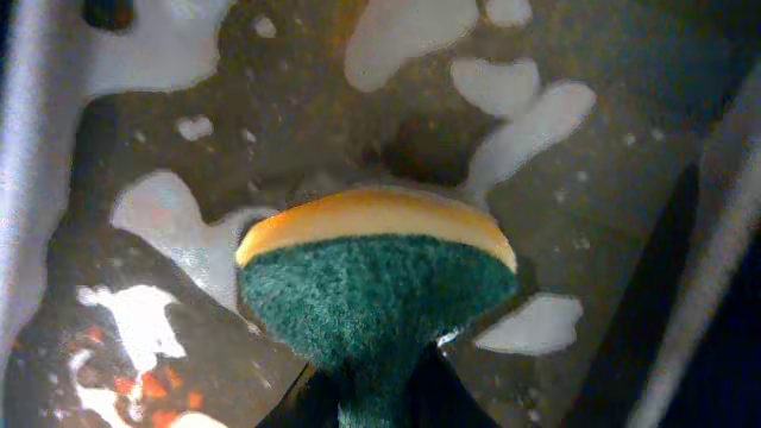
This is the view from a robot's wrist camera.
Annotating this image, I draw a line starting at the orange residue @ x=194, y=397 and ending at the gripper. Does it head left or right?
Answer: right
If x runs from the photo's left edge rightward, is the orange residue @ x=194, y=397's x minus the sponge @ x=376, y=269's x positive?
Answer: no
